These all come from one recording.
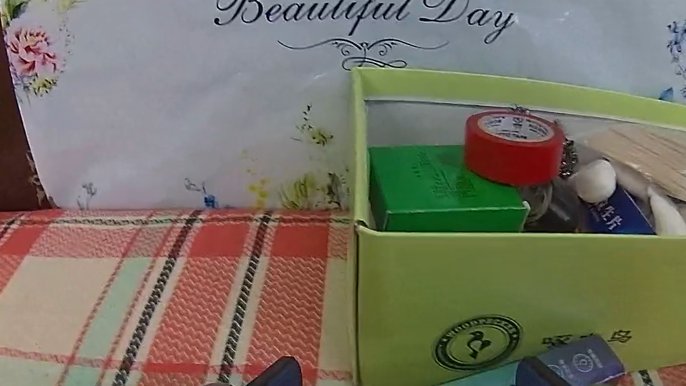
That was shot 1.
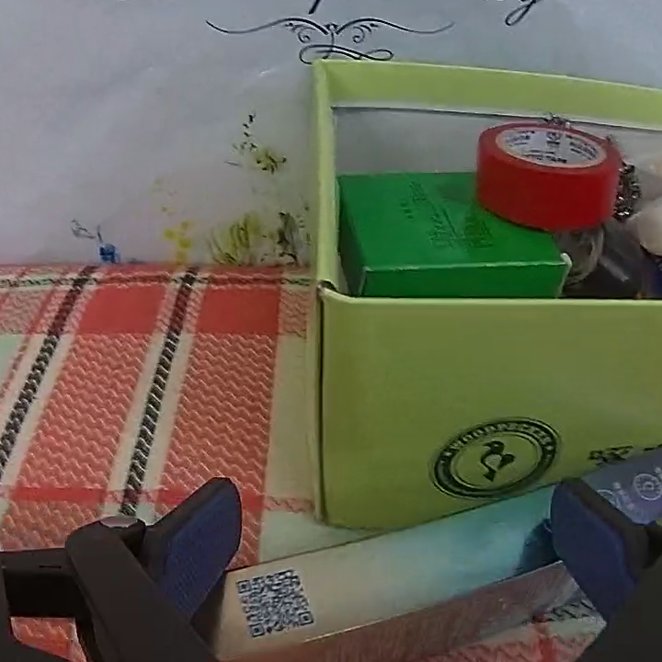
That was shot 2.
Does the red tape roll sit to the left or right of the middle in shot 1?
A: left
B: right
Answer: B: right
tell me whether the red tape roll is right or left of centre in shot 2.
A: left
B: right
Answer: B: right
